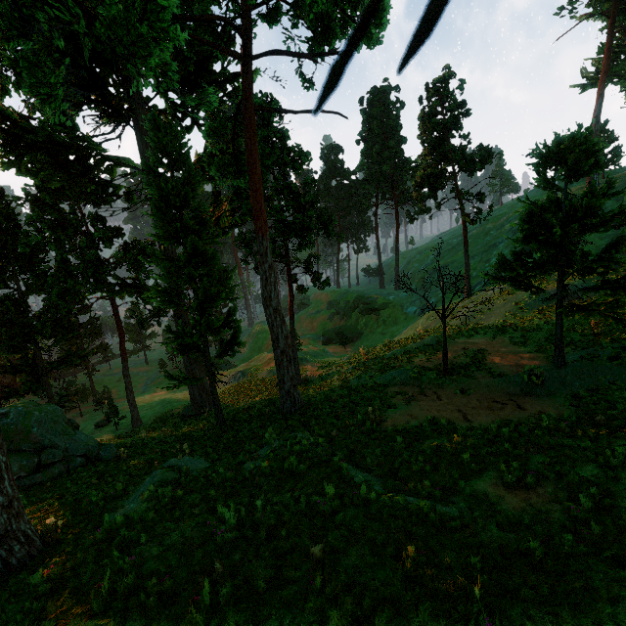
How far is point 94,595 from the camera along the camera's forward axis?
218 inches

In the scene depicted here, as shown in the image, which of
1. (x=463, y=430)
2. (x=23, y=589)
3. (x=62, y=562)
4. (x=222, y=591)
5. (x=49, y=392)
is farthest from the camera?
(x=49, y=392)

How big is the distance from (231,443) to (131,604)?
340 inches

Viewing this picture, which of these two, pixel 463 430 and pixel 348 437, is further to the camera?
pixel 348 437

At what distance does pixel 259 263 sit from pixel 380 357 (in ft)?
39.7

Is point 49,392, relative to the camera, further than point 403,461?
Yes

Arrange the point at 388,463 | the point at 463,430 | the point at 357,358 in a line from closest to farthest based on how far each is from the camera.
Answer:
the point at 388,463
the point at 463,430
the point at 357,358

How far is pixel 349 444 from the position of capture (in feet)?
36.3

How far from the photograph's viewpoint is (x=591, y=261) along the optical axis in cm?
1056

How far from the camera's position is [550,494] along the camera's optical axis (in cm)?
695

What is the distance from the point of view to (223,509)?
6.82 meters

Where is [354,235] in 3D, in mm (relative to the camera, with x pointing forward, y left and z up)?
(70438, -9355, 17499)

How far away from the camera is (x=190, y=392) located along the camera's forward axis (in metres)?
30.0

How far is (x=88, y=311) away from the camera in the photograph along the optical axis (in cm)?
5516

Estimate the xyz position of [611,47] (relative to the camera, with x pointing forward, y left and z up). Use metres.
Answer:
(44.62, -42.60, 37.86)

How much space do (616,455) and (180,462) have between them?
12188 mm

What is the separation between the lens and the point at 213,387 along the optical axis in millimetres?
17422

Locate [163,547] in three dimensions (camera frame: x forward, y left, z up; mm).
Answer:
(6508, 3101, -4871)

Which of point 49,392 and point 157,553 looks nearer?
point 157,553

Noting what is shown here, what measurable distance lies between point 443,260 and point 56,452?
6224cm

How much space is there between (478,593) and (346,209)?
65.3 m

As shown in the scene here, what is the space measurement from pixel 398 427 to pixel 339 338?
4042cm

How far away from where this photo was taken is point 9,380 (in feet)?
190
